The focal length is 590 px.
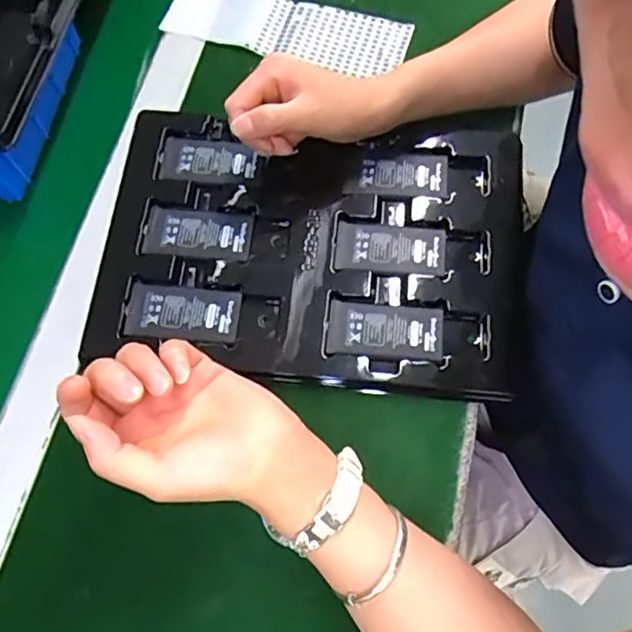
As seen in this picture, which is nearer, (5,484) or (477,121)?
(5,484)

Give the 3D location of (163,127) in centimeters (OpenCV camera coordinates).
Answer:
(-13.1, -16.2, 50.4)

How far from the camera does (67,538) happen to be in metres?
0.404

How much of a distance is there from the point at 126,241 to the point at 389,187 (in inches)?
8.67

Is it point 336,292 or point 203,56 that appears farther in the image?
point 203,56

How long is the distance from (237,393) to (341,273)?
15.6 centimetres

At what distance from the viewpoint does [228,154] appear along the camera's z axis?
1.653 ft

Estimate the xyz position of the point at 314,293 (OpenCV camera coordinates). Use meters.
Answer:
(-0.002, -0.017, 0.455)

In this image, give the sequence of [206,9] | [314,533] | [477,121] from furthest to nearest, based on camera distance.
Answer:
1. [206,9]
2. [477,121]
3. [314,533]

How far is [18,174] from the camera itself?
18.83 inches

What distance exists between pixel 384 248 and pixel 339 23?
0.239 m

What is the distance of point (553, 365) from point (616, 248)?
0.282 metres

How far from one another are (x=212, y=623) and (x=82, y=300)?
0.842ft

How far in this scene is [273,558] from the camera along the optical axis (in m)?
0.403

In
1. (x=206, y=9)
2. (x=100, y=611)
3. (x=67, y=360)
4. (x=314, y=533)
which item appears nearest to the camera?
(x=314, y=533)

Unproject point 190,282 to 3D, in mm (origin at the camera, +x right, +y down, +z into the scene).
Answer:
(-100, -27, 467)

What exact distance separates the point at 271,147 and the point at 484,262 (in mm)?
189

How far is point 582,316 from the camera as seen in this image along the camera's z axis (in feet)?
1.080

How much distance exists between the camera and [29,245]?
2.080 ft

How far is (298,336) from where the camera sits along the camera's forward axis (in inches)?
17.45

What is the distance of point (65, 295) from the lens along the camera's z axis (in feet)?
1.539

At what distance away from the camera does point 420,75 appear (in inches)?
18.03

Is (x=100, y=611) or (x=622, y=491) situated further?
(x=100, y=611)
